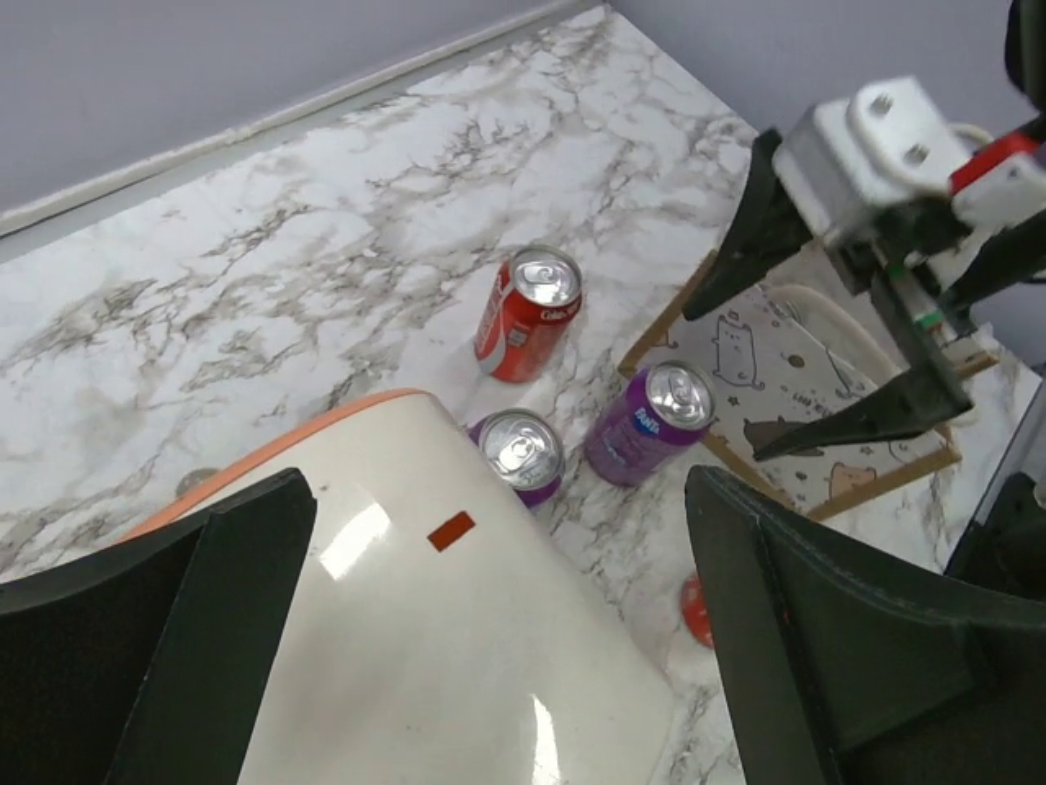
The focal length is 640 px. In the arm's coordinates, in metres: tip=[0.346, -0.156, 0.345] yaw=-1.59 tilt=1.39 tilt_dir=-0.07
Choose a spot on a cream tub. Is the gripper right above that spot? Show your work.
Cream tub: pixel (442, 654)
Spot straight below the gripper: (444, 571)
Gap right in the picture ≈ 0.001 m
Gap up in the picture ≈ -0.027 m
Picture right, in the arm's axes = (cos(yaw), sin(yaw)) = (cos(-1.59), sin(-1.59)) = (-0.019, -1.000)
Picture up, in the arm's axes = (-sin(yaw), cos(yaw)) = (1.000, -0.019)
Move = gap right * picture right + gap up * picture up = 0.001 * (-0.019, -1.000) + (-0.027) * (1.000, -0.019) = (-0.027, 0.000) m
Target = tip + move = (0.346, -0.156) + (-0.027, 0.000) = (0.319, -0.156) m
Length of the move = sqrt((-0.027)^2 + 0.000^2) = 0.027 m
Lined up (within 0.02 m)? 0.027 >= 0.02, so no
